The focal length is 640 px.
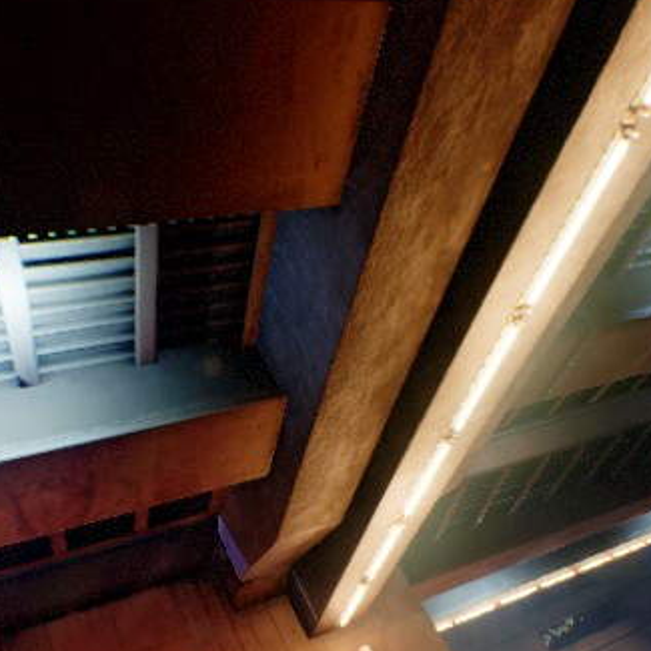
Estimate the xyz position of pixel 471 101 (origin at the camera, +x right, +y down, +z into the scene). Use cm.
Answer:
(139, -209, 691)

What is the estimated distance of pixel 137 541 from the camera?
51.4ft

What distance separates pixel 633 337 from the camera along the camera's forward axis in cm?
1460

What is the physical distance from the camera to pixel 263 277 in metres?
9.98

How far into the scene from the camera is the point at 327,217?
8232mm

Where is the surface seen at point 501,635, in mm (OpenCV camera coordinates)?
(12355, 21670, 42449)

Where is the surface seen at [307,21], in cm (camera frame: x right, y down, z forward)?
(-20, -268, 649)

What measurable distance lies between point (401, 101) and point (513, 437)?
17.1 meters

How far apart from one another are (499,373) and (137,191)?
573 cm

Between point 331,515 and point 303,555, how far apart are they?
2.88m

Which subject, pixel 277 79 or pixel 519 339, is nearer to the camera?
pixel 277 79

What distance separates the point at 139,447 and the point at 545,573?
81.7 feet

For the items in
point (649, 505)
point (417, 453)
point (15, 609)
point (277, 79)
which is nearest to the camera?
point (277, 79)

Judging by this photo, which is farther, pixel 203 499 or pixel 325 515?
pixel 203 499

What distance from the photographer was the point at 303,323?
9.19 metres

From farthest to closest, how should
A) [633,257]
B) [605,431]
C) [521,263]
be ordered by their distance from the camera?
1. [605,431]
2. [633,257]
3. [521,263]

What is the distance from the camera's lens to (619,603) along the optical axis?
47383 mm

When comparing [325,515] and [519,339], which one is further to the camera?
[325,515]

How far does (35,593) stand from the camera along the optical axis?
551 inches

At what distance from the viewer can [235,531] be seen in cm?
1354

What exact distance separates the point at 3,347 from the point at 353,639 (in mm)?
10934

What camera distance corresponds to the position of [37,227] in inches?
251

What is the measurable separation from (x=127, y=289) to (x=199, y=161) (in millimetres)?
3219
